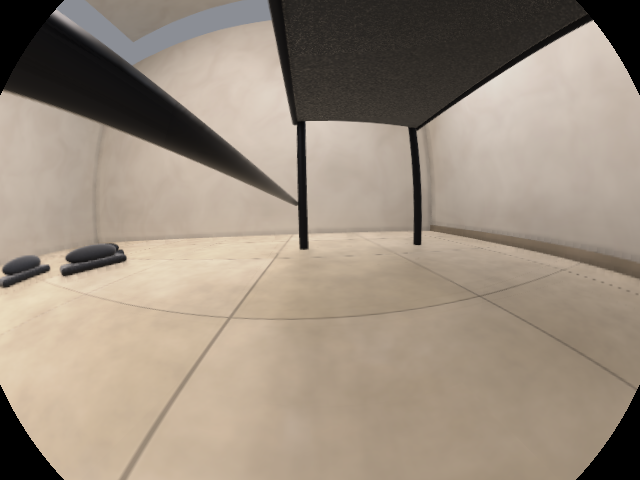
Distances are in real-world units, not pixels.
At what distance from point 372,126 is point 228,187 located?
1247 mm

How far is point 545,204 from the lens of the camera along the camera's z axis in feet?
1.763

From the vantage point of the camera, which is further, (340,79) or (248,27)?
(248,27)

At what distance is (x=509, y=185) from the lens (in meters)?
0.756

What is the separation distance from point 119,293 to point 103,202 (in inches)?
90.37

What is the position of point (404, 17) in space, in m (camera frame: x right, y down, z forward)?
(0.174, -0.457, 0.234)

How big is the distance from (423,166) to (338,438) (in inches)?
72.96

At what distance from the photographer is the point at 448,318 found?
0.263 m

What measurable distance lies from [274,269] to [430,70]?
0.745 m

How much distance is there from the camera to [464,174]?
113.0 centimetres

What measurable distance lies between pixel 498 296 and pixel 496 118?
3.558 feet

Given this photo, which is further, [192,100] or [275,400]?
[192,100]

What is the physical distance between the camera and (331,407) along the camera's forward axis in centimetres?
13.7

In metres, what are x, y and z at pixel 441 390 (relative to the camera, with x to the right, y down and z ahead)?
(0.110, 0.137, 0.136)

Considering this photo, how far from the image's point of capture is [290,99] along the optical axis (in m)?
0.629

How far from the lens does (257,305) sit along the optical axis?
0.349m

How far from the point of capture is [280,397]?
0.149 metres

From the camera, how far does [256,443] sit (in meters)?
0.097

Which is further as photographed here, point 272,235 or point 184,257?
point 272,235

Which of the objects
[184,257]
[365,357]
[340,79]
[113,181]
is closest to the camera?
[365,357]

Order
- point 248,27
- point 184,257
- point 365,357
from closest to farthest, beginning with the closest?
1. point 365,357
2. point 184,257
3. point 248,27

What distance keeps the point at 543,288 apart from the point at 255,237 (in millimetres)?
1525

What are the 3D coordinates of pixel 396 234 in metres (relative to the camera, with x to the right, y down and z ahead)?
(0.532, -0.038, 1.406)
